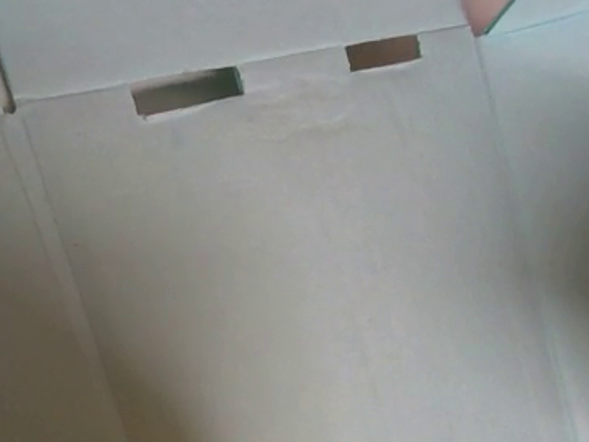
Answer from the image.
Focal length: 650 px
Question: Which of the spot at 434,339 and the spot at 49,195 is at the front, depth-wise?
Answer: The nearer one is the spot at 49,195.

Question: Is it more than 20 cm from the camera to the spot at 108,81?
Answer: nope

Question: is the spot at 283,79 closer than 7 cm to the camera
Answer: nope

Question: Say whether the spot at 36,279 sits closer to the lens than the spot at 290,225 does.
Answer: yep

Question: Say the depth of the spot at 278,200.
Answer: Looks like 11.8 cm.

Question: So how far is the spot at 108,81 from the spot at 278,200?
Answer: My estimate is 3.6 cm.

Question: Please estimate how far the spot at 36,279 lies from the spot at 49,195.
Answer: Close to 1.2 cm.

